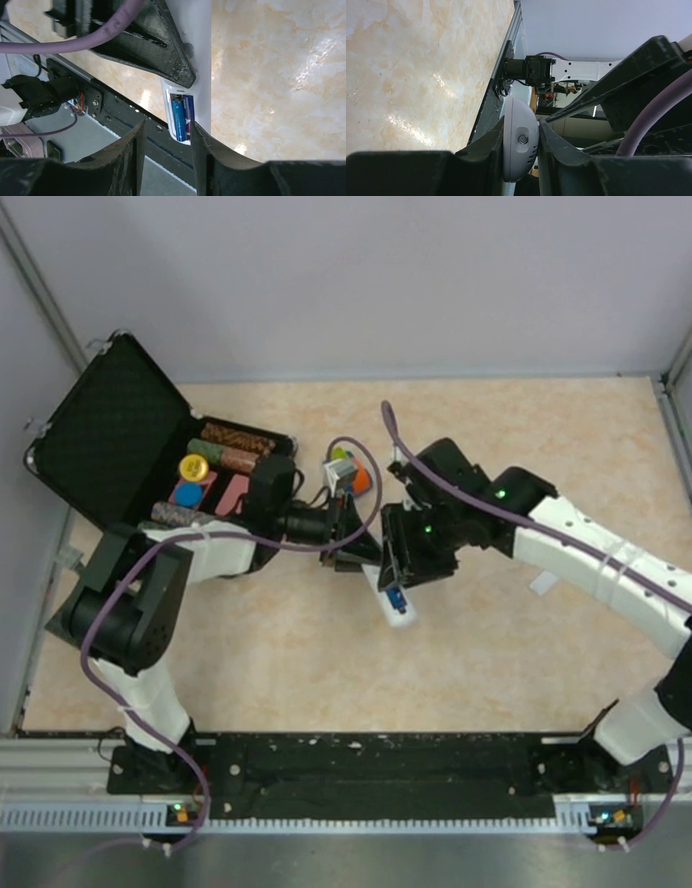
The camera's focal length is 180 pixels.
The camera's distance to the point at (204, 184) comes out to 8.7 cm.
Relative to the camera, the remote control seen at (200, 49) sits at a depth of 12.6 cm.
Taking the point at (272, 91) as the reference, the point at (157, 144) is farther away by 15.9 cm.
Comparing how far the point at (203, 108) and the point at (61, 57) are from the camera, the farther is the point at (61, 57).
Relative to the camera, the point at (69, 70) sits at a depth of 44.8 cm.
